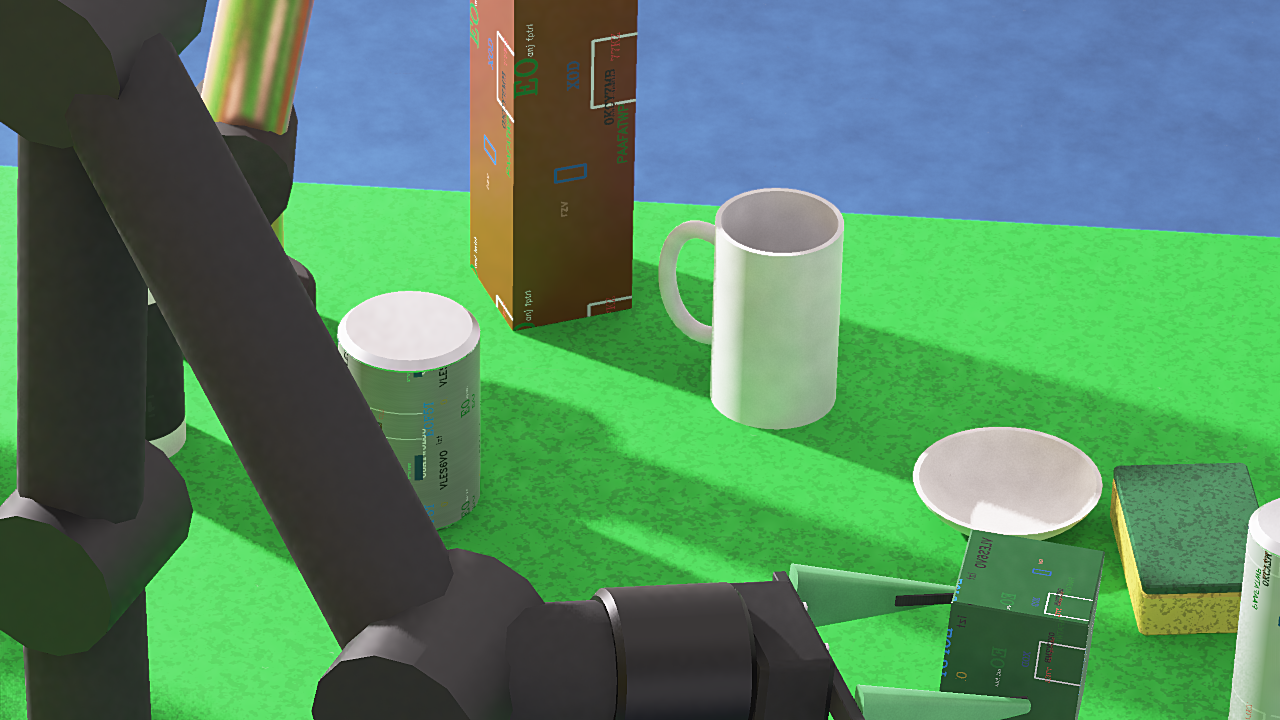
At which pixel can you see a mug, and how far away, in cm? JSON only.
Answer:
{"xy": [767, 305], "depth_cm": 268.6}

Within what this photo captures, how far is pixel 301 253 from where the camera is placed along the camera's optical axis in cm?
287.0

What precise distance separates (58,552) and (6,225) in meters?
0.636

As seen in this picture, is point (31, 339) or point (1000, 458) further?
point (1000, 458)

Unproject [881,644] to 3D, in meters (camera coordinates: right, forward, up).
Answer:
(0.124, 2.568, -0.146)

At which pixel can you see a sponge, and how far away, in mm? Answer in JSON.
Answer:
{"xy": [1183, 543], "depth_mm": 2591}

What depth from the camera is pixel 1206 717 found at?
8.273ft

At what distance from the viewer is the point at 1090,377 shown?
9.114 feet

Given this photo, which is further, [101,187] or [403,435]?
[403,435]

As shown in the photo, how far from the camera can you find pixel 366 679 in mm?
2050

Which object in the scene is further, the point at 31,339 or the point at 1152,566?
the point at 1152,566

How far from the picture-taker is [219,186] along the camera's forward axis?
6.979 ft

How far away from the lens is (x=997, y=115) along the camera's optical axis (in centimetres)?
488.0

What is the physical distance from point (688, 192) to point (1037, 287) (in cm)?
190.8

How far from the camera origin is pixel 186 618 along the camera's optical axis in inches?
101.41

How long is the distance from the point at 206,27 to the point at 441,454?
2.435m

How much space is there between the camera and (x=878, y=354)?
9.165 ft

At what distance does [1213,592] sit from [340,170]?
2.302m

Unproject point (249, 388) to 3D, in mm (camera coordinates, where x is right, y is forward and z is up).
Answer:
(-163, 2101, -12)
